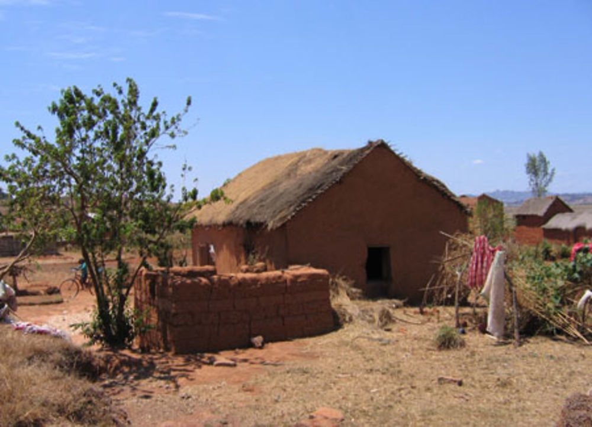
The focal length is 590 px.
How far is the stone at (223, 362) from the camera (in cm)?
865.6
